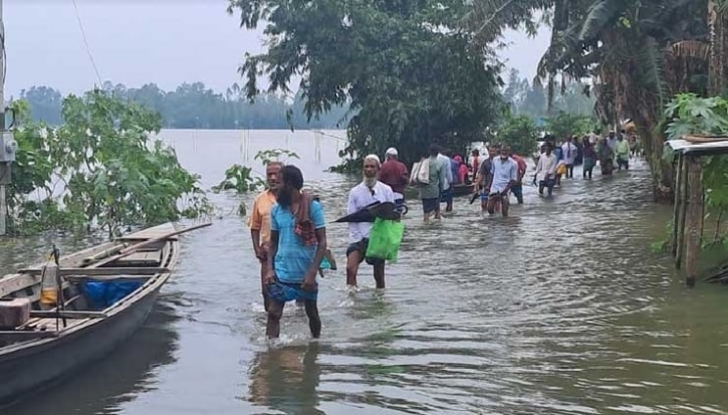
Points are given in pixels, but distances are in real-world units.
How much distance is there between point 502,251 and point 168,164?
924 centimetres

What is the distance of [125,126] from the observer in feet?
68.1

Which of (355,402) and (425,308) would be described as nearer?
(355,402)

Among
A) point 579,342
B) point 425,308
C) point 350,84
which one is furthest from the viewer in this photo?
point 350,84

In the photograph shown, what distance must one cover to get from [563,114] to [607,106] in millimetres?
26769

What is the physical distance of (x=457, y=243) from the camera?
16078 millimetres

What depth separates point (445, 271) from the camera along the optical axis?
43.0 feet

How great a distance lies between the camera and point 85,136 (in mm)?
19875

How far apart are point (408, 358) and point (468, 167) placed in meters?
22.0

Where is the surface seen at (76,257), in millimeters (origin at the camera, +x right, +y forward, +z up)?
(-3171, 10523, -554)

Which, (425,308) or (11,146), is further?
(11,146)

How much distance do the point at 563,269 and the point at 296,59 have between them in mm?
24863

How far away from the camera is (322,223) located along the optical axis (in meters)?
7.98

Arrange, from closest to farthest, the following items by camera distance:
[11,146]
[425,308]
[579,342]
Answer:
[579,342]
[425,308]
[11,146]

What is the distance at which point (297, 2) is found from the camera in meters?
33.9

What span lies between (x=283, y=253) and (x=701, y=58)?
13889 mm

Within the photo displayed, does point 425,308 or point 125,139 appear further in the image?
point 125,139

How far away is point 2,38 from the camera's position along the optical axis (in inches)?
600

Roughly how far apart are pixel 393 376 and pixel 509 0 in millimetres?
18257

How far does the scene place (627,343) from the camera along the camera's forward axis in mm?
8578

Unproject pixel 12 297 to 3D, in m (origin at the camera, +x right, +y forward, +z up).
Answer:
(-3.18, 8.62, -0.82)

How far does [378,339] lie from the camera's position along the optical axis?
29.4 ft

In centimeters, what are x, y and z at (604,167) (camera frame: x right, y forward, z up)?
(844, 3338, 141)
